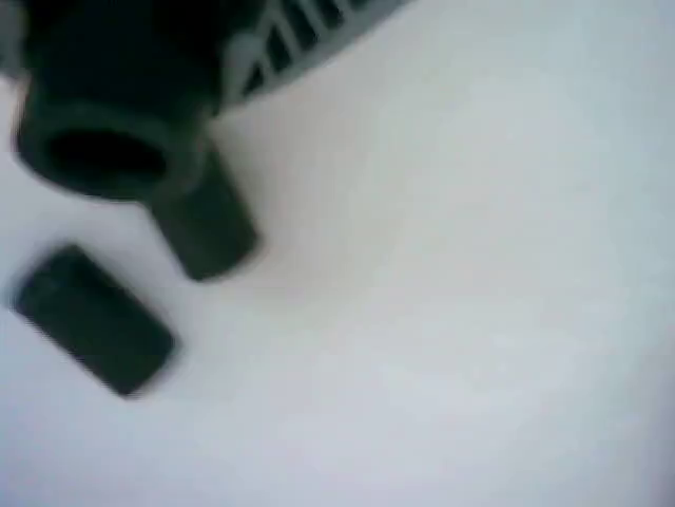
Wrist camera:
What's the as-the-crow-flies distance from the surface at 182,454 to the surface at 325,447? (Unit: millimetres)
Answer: 58mm
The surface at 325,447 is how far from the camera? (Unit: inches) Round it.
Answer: 8in
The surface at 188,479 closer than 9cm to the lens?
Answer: No
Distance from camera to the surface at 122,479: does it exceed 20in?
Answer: No
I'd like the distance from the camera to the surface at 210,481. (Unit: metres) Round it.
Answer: 0.19m
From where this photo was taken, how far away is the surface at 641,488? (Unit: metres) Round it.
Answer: 0.18m
